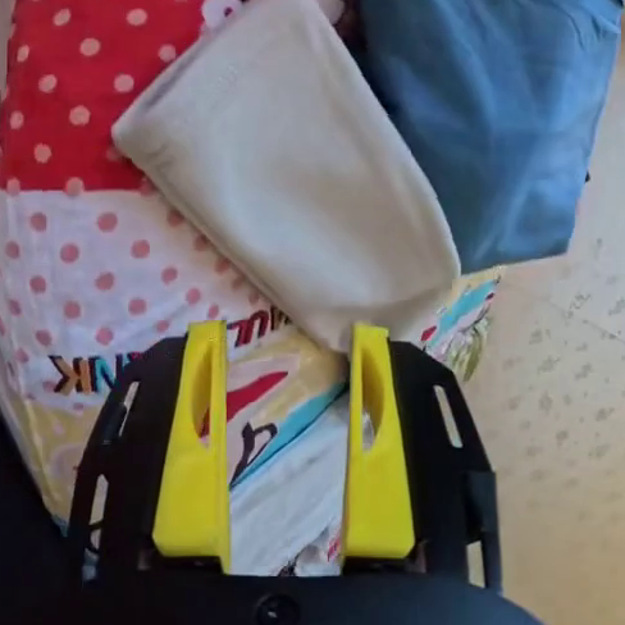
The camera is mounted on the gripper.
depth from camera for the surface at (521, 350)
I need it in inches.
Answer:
I'd estimate 55.0 in.
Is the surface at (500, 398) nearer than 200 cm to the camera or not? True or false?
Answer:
True.
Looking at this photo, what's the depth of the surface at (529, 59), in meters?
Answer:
I'd estimate 0.187 m.
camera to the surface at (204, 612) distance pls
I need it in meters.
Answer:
About 0.042 m.
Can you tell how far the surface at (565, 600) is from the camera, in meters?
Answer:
About 1.299 m.
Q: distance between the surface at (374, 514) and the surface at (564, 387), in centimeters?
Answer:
Straight line: 164.6 cm.
